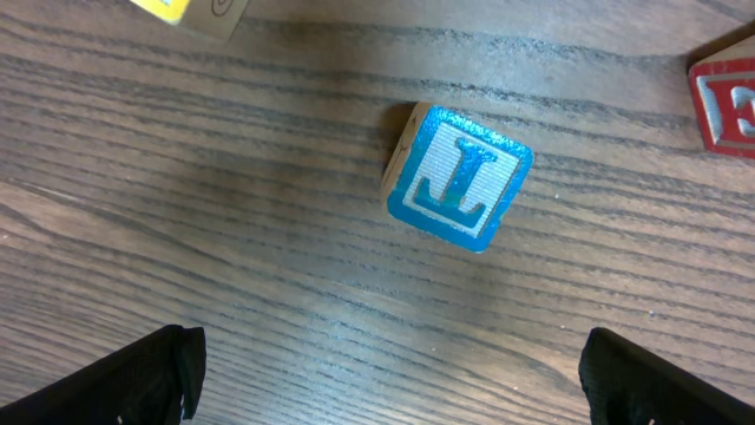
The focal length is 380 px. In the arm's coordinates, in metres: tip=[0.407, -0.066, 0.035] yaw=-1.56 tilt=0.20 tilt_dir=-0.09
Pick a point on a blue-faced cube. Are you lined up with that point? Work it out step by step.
Blue-faced cube: at (457, 170)
Spot straight below the gripper: (373, 279)
Error right in the image ≈ 0.020 m
Error up in the image ≈ 0.043 m
Image right, in the arm's axes = (cos(yaw), sin(yaw)) = (cos(-1.56), sin(-1.56)) = (0.011, -1.000)
Image up, in the arm's axes = (-sin(yaw), cos(yaw)) = (1.000, 0.011)
Move = error right × image right + error up × image up = 0.020 × (0.011, -1.000) + 0.043 × (1.000, 0.011) = (0.043, -0.020) m
New position = tip + move = (0.407, -0.066) + (0.043, -0.020) = (0.450, -0.086) m
Length of the move = √(0.043² + (-0.020)²) = 0.047 m
Lined up (within 0.02 m)? 0.047 ≥ 0.02, so no
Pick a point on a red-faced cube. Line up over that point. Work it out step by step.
Red-faced cube: at (722, 76)
Spot straight below the gripper: (373, 279)
Error right in the image ≈ 0.097 m
Error up in the image ≈ 0.068 m
Image right, in the arm's axes = (cos(yaw), sin(yaw)) = (cos(-1.56), sin(-1.56)) = (0.011, -1.000)
Image up, in the arm's axes = (-sin(yaw), cos(yaw)) = (1.000, 0.011)
Move = error right × image right + error up × image up = 0.097 × (0.011, -1.000) + 0.068 × (1.000, 0.011) = (0.069, -0.096) m
New position = tip + move = (0.407, -0.066) + (0.069, -0.096) = (0.476, -0.162) m
Length of the move = √(0.069² + (-0.096)²) = 0.118 m
Lined up before moving (within 0.02 m)? 0.118 ≥ 0.02, so no
